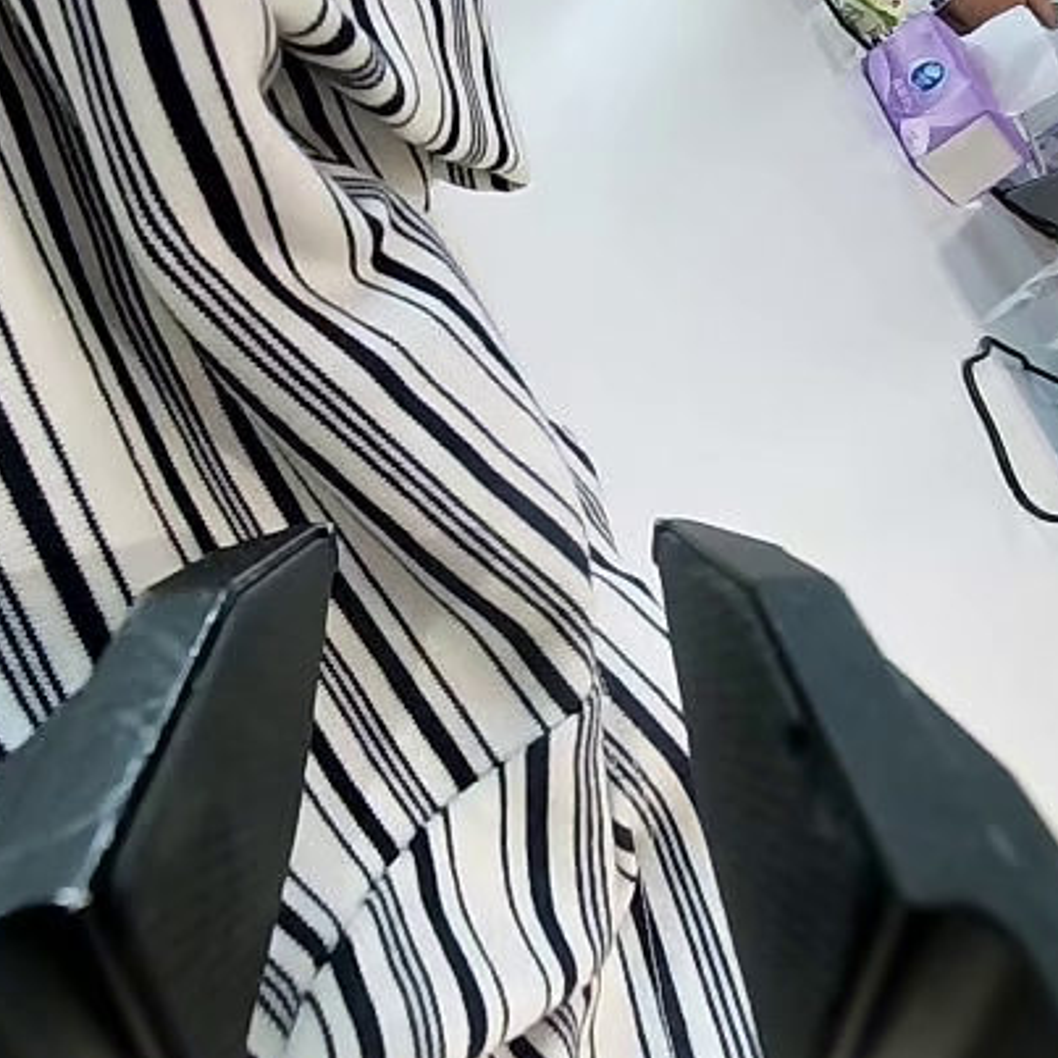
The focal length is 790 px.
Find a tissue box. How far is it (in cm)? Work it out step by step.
Pixel: (962, 143)
Edge pixels: (894, 35), (991, 185)
Apparent span = √((991 - 894)² + (185 - 35)²) = 179 px
Actual span ≈ 15.1 cm
Distance = focal length · actual span / apparent span = 790 · 15.1 / 179 = 66.6 cm
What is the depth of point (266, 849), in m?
0.08
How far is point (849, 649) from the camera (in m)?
0.07
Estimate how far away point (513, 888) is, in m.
0.12
